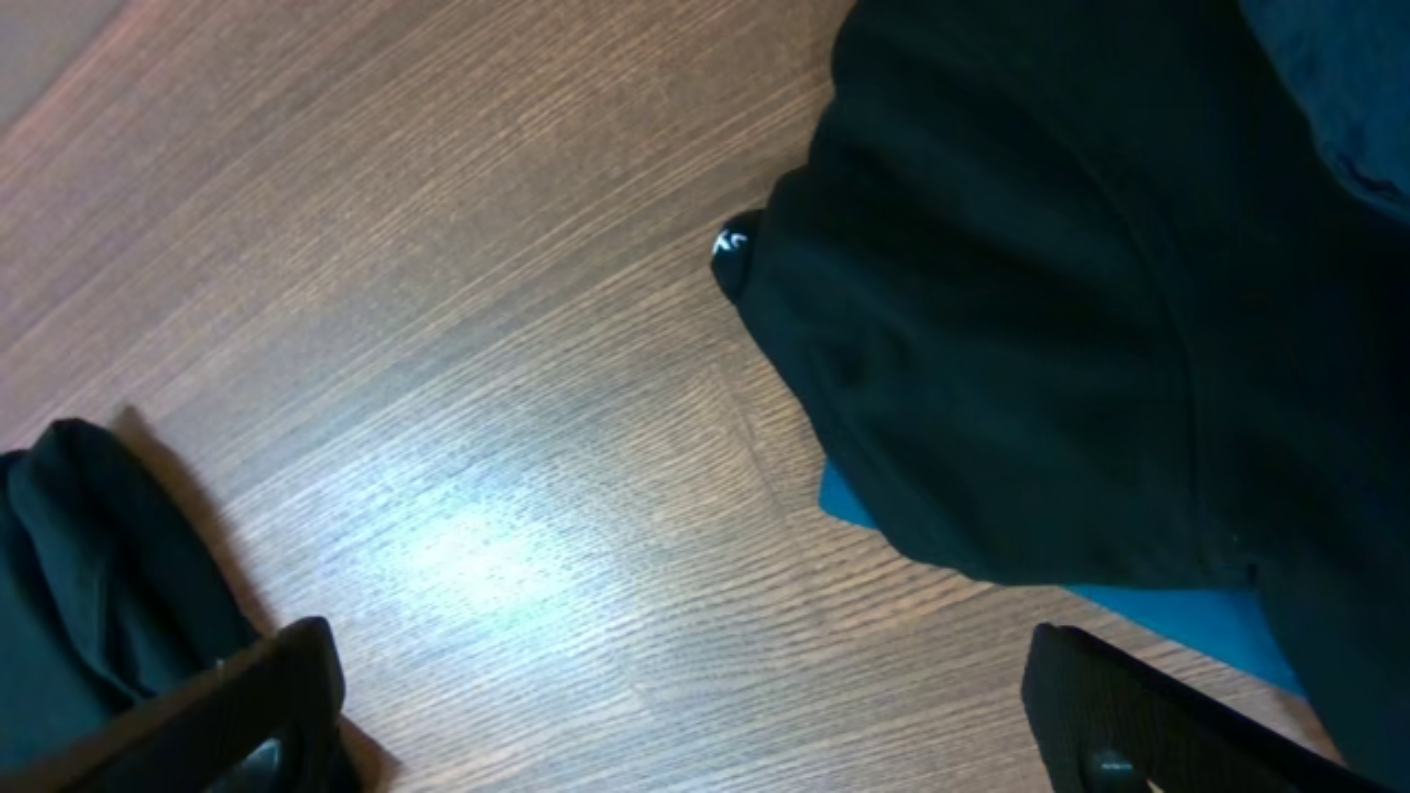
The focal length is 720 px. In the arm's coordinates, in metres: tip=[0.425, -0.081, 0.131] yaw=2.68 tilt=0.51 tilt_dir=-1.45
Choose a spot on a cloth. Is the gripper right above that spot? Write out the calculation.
Cloth: pixel (1212, 620)
Where the gripper would land: (827, 504)
Offset right in the image ~ 0.105 m
Offset up in the image ~ -0.026 m
Image right, in the arm's axes = (cos(yaw), sin(yaw)) = (cos(2.68), sin(2.68)) = (-0.895, 0.445)
Image up, in the arm's axes = (-sin(yaw), cos(yaw)) = (-0.445, -0.895)
Move = offset right * image right + offset up * image up = 0.105 * (-0.895, 0.445) + (-0.026) * (-0.445, -0.895) = (-0.082, 0.070) m
Goal = tip + move = (0.425, -0.081) + (-0.082, 0.070) = (0.343, -0.011) m
Distance to move = sqrt((-0.082)**2 + 0.070**2) = 0.108 m
Lined up (within 0.02 m)? 0.108 >= 0.02, so no
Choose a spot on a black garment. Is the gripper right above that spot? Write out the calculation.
Black garment: pixel (1065, 276)
Where the gripper would land: (827, 504)
Offset right in the image ~ 0.064 m
Offset up in the image ~ 0.067 m
Image right, in the arm's axes = (cos(yaw), sin(yaw)) = (cos(2.68), sin(2.68)) = (-0.895, 0.445)
Image up, in the arm's axes = (-sin(yaw), cos(yaw)) = (-0.445, -0.895)
Move = offset right * image right + offset up * image up = 0.064 * (-0.895, 0.445) + 0.067 * (-0.445, -0.895) = (-0.087, -0.031) m
Goal = tip + move = (0.425, -0.081) + (-0.087, -0.031) = (0.338, -0.112) m
Distance to move = sqrt((-0.087)**2 + (-0.031)**2) = 0.092 m
Lined up (within 0.02 m)? 0.092 >= 0.02, so no
